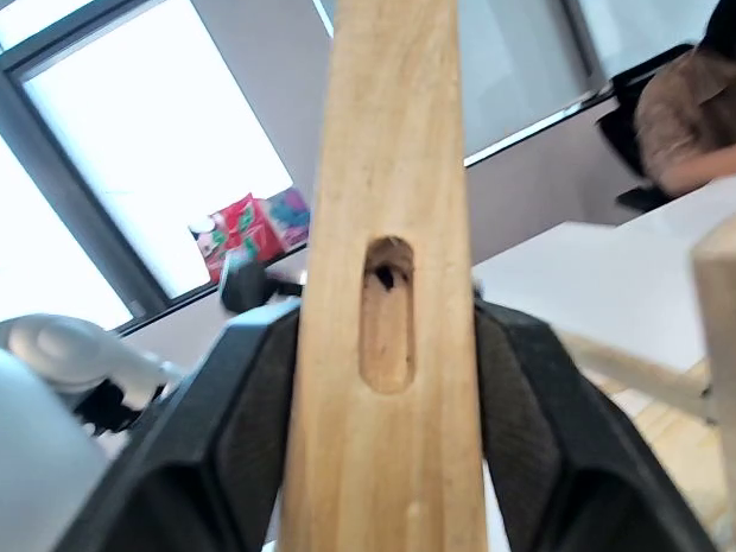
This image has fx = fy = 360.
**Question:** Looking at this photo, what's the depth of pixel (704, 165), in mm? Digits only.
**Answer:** 832

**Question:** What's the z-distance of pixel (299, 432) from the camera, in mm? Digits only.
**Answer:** 70

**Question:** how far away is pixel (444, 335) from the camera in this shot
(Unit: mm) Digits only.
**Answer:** 74

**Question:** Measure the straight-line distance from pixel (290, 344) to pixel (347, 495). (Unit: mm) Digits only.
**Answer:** 31

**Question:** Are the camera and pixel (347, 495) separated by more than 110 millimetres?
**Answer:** No

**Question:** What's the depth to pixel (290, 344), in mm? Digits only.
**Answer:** 74

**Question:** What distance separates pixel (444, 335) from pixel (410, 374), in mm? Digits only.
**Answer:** 11

